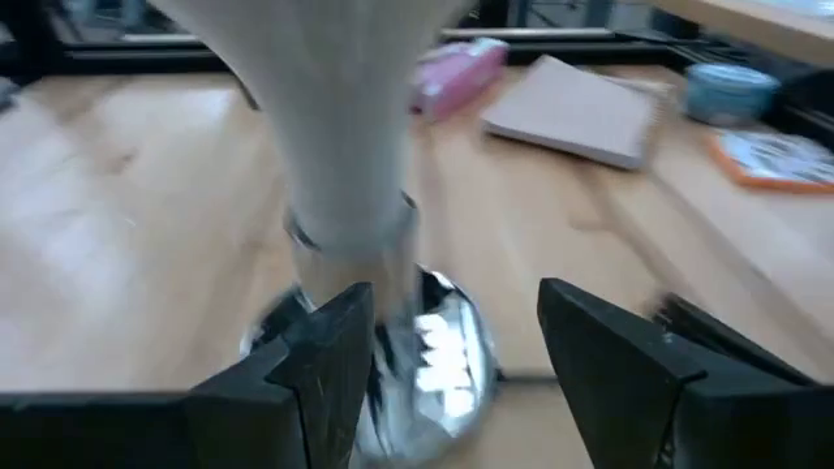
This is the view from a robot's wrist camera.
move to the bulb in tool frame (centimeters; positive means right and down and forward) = (-3, -6, -1)
